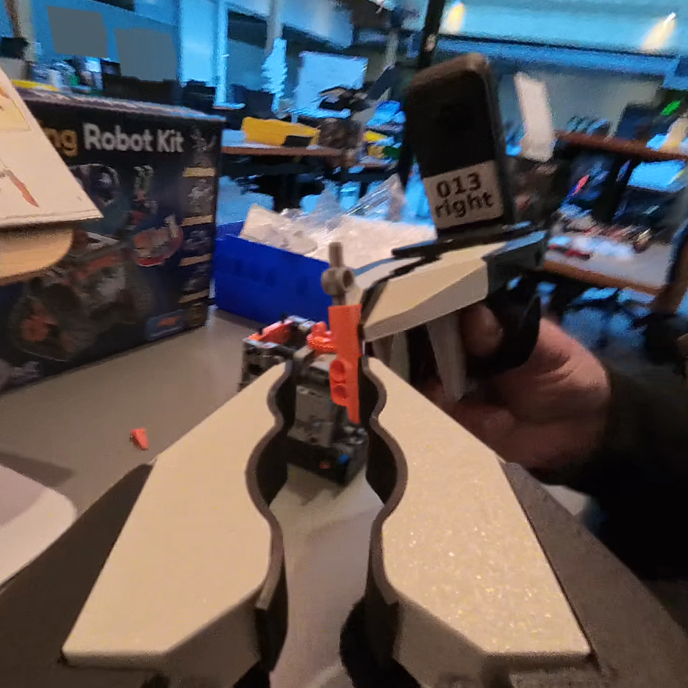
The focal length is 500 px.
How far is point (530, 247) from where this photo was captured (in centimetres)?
21.9

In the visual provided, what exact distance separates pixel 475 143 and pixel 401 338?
11.4 centimetres

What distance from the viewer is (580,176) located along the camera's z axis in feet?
10.473

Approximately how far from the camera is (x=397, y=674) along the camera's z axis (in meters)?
0.232

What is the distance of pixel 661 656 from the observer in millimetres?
58

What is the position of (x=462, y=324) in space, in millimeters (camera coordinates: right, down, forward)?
(49, -6, 214)

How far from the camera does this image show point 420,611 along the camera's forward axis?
0.063 metres

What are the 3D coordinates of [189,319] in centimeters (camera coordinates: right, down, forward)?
(-18.2, -2.5, 58.9)

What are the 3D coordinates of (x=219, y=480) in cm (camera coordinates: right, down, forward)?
(-2.3, 2.5, 8.7)

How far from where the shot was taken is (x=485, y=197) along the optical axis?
0.287 metres

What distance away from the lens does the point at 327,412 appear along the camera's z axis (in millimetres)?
354

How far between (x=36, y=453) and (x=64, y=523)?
0.085 metres

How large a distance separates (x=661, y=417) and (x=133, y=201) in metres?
0.453

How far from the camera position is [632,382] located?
12.07 inches

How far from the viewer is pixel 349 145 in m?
3.327
